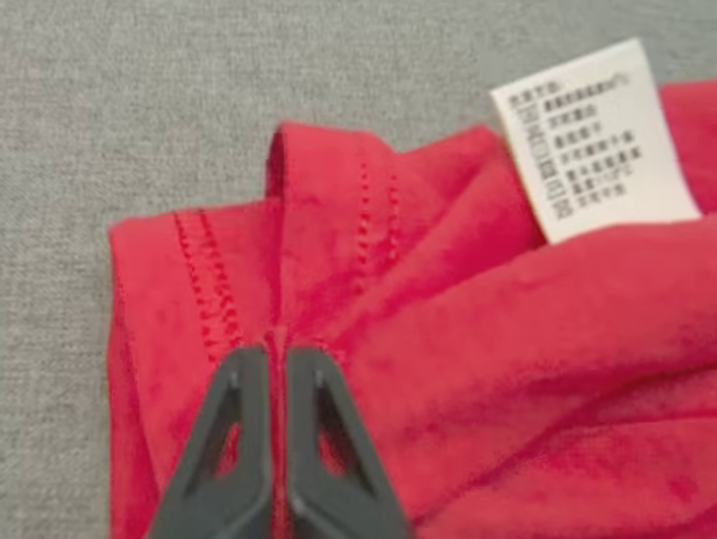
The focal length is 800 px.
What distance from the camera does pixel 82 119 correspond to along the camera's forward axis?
0.173m

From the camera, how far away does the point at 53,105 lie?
0.573ft

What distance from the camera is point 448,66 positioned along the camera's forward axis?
20.0 centimetres

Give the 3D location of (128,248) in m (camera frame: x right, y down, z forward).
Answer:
(-0.038, -0.003, 0.132)

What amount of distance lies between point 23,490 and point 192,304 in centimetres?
3.8

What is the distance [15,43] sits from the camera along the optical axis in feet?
0.617

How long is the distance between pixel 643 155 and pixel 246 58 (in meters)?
0.098

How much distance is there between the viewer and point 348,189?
130 mm

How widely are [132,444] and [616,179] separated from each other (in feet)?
0.292

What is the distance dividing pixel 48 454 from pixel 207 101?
0.297ft

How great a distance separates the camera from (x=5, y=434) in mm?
122

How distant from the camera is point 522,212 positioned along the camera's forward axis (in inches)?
5.36

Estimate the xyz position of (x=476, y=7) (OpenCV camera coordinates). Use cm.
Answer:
(3.1, -6.9, 22.1)

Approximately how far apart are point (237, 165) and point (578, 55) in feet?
0.312

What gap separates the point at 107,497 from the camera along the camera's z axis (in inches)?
4.66

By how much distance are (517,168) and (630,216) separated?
0.020 meters

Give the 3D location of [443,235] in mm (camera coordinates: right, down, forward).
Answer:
(14, -5, 131)

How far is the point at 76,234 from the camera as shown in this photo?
5.92 inches
